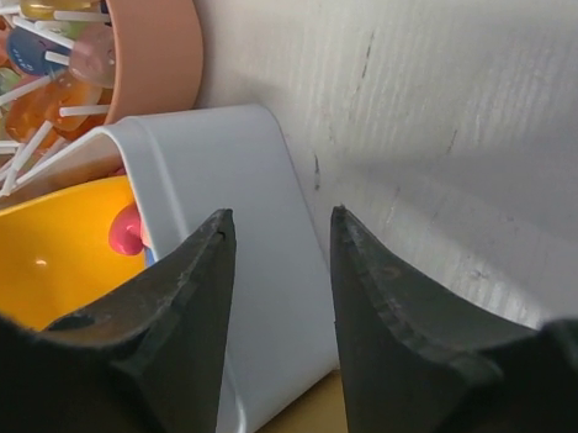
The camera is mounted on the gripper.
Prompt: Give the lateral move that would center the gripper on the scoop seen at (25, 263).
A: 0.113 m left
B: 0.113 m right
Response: A: 0.113 m left

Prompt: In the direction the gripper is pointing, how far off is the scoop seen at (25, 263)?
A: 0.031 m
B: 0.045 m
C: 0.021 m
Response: A: 0.031 m

